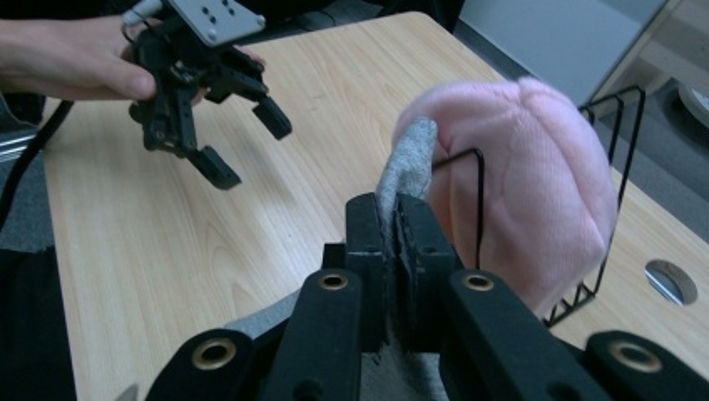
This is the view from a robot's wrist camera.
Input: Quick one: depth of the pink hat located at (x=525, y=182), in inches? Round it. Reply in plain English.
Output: The pink hat located at (x=525, y=182) has a depth from the camera of 7 inches.
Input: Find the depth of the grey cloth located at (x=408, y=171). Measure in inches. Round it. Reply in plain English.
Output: From the lens, the grey cloth located at (x=408, y=171) is about 4 inches away.
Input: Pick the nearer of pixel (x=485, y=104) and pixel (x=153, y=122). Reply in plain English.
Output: Comparing pixel (x=485, y=104) and pixel (x=153, y=122), the smaller distance from the camera belongs to pixel (x=485, y=104).
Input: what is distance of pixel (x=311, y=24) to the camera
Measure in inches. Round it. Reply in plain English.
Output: The camera's distance to pixel (x=311, y=24) comes out to 64 inches.
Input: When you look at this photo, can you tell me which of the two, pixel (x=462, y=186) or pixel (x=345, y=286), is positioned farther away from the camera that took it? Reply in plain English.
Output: Of pixel (x=462, y=186) and pixel (x=345, y=286), the one sitting further away is pixel (x=462, y=186).
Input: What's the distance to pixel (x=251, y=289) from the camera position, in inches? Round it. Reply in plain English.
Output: In camera coordinates, pixel (x=251, y=289) has a depth of 13 inches.
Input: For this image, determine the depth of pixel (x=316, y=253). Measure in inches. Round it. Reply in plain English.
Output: The z-distance from the camera to pixel (x=316, y=253) is 14 inches.
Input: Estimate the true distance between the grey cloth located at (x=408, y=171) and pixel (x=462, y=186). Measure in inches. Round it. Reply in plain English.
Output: The segment joining the grey cloth located at (x=408, y=171) and pixel (x=462, y=186) has a length of 4 inches.
